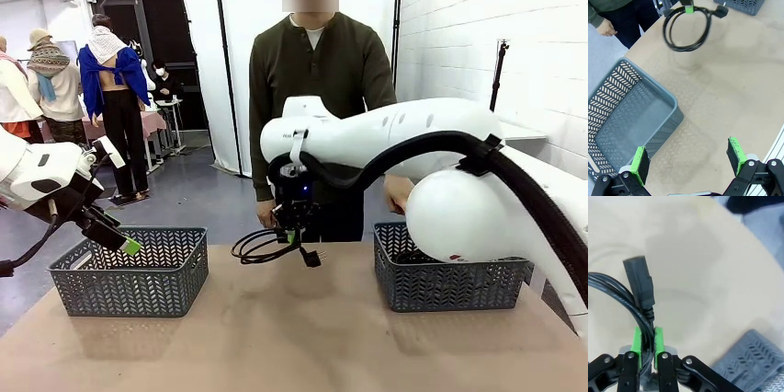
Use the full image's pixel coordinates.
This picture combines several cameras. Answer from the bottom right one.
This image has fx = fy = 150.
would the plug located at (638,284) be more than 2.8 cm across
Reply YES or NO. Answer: NO
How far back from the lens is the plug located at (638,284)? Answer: Approximately 11.5 cm
